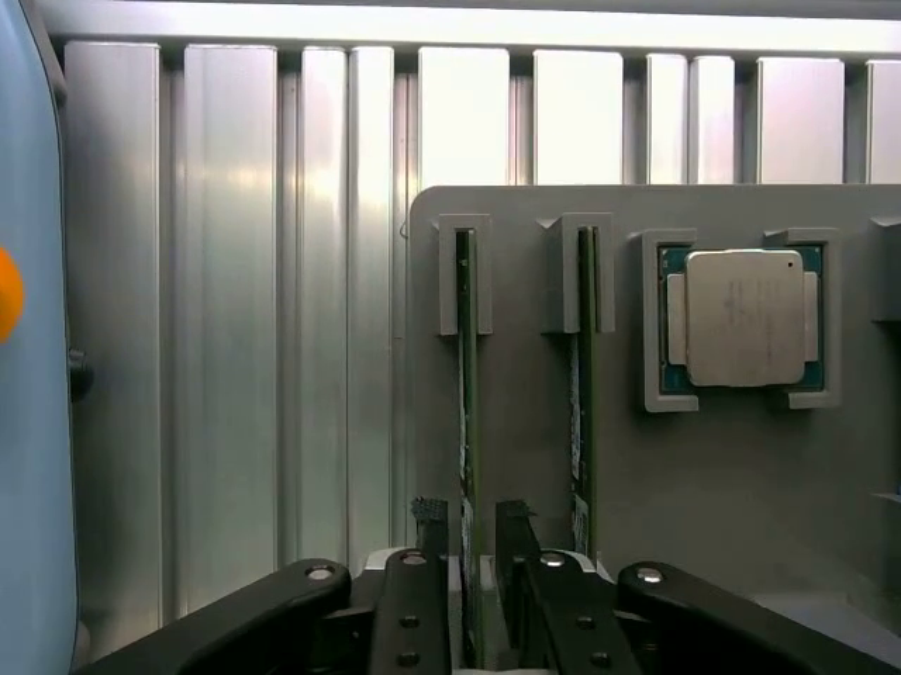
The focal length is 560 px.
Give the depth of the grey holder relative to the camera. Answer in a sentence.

The camera is separated from the grey holder by 18.7 cm.

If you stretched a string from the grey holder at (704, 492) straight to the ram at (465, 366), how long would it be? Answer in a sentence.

The segment joining the grey holder and the ram has a length of 9.5 cm.

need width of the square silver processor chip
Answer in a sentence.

The square silver processor chip has a width of 3.9 cm.

